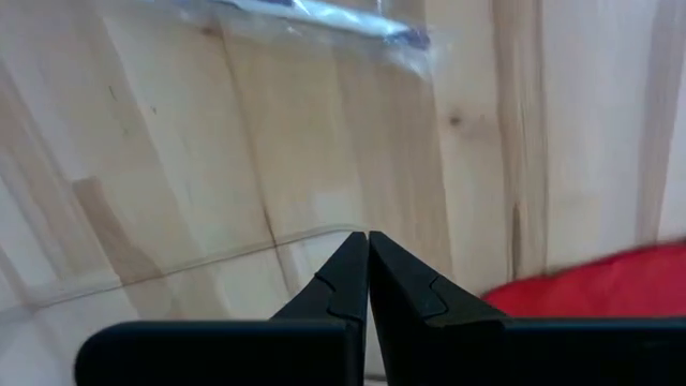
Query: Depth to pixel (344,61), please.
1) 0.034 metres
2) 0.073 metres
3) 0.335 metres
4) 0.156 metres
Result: 4
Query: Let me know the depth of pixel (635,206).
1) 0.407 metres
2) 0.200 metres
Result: 2
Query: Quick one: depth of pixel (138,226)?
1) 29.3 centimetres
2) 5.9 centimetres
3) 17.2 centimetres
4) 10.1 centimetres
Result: 3
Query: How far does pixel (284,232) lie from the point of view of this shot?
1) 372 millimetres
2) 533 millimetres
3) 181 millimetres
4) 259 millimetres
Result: 3
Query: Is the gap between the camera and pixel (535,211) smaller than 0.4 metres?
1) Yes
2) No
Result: 1
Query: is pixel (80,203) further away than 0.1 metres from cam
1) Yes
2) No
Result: 1
